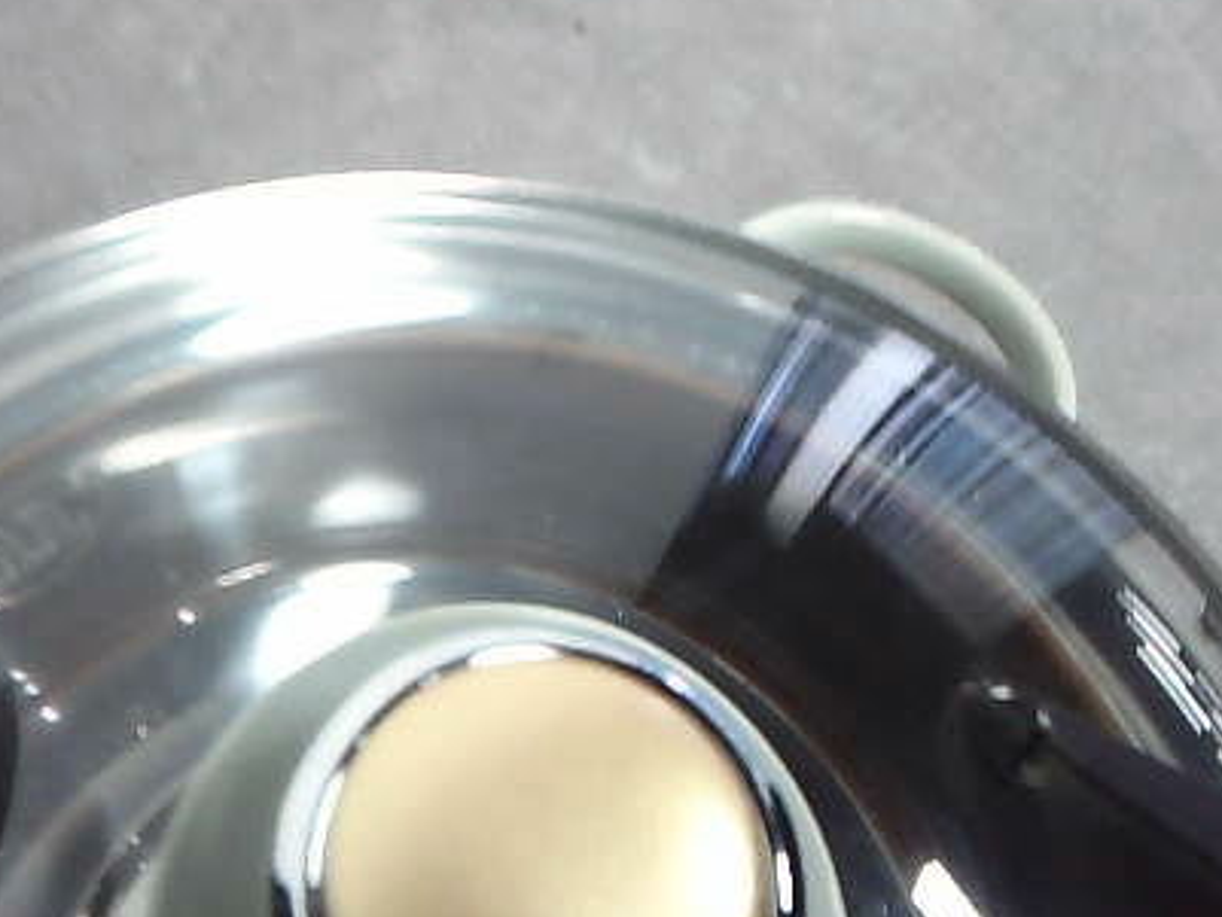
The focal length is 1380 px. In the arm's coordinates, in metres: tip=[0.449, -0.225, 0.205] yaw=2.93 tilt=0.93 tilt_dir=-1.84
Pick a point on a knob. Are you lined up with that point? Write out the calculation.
Knob: pixel (543, 885)
Spot straight below the gripper: (487, 722)
Gap right in the picture ≈ 0.005 m
Gap up in the picture ≈ -0.017 m
Picture right, in the arm's axes = (cos(yaw), sin(yaw)) = (cos(2.93), sin(2.93)) = (-0.978, 0.210)
Picture up, in the arm's axes = (-sin(yaw), cos(yaw)) = (-0.210, -0.978)
Move = gap right × picture right + gap up × picture up = 0.005 × (-0.978, 0.210) + (-0.017) × (-0.210, -0.978) = (-0.001, 0.018) m
Goal = tip + move = (0.449, -0.225) + (-0.001, 0.018) = (0.448, -0.207) m
Length of the move = √((-0.001)² + 0.018²) = 0.018 m
Lined up (within 0.02 m)? 0.018 < 0.02, so yes
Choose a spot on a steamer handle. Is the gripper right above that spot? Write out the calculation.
Steamer handle: pixel (924, 275)
Spot straight below the gripper: (487, 722)
Gap right in the picture ≈ 0.085 m
Gap up in the picture ≈ 0.113 m
Picture right, in the arm's axes = (cos(yaw), sin(yaw)) = (cos(2.93), sin(2.93)) = (-0.978, 0.210)
Picture up, in the arm's axes = (-sin(yaw), cos(yaw)) = (-0.210, -0.978)
Move = gap right × picture right + gap up × picture up = 0.085 × (-0.978, 0.210) + 0.113 × (-0.210, -0.978) = (-0.107, -0.093) m
Goal = tip + move = (0.449, -0.225) + (-0.107, -0.093) = (0.342, -0.318) m
Length of the move = √((-0.107)² + (-0.093)²) = 0.142 m
Lined up (within 0.02 m)? 0.142 ≥ 0.02, so no
